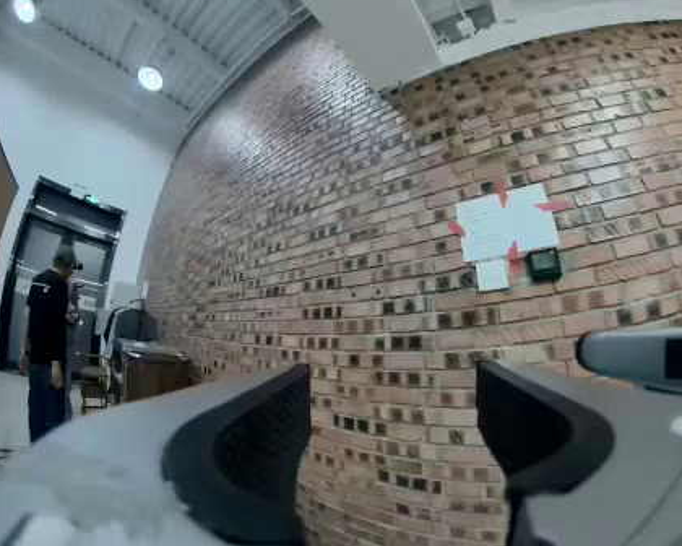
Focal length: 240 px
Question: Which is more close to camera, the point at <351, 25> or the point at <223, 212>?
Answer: It's the point at <351, 25>.

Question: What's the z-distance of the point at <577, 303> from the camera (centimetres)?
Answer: Roughly 46.1 centimeters.

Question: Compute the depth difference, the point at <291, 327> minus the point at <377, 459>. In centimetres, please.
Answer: About 36.4 centimeters further away.

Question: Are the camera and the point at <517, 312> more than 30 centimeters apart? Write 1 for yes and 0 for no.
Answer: 1

